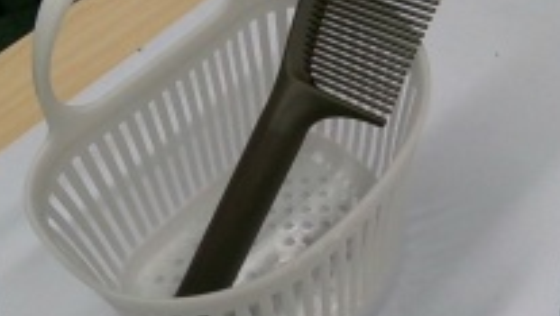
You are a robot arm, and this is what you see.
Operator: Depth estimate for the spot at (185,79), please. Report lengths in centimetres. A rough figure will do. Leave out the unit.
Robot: 22
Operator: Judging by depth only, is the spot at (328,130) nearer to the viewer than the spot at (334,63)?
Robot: nope
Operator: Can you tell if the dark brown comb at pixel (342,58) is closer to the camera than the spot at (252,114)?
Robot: yep
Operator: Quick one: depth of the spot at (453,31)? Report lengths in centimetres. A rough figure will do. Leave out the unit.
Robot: 34
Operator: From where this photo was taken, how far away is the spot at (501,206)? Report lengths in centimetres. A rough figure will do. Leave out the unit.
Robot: 27
